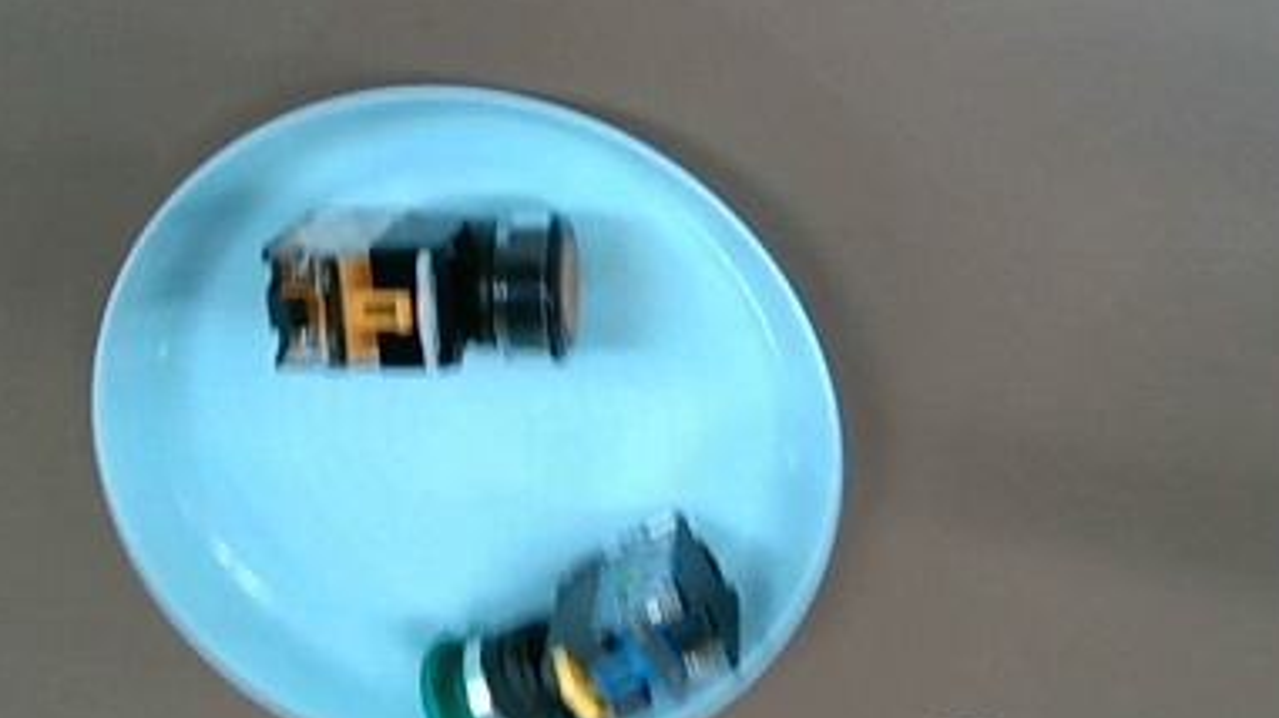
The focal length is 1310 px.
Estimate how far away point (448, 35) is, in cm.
30.5
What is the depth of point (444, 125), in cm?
30.5
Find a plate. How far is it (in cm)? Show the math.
Location: (317, 525)
Endpoints: (95, 432), (837, 432)
Span in the image = 837 − 95 = 742 px
Real span ≈ 18.5 cm
Distance = focal length × real span / span in the image = 1310 × 18.5 / 742 = 32.7 cm
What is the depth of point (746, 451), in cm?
32.8
